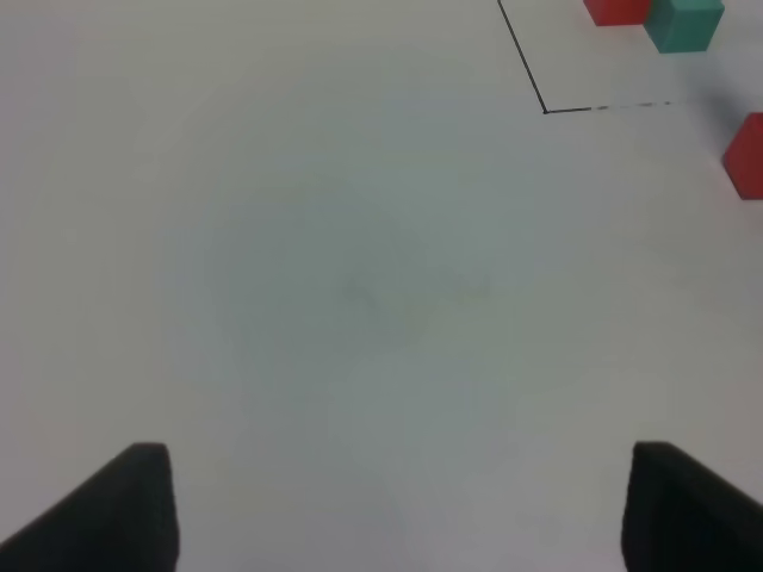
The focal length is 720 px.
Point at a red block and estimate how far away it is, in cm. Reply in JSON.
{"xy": [743, 160], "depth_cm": 47.5}
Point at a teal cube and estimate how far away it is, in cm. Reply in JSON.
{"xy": [680, 24], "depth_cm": 54.6}
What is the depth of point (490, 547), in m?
0.332
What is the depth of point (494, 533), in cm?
33.6
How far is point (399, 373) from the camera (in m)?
0.387
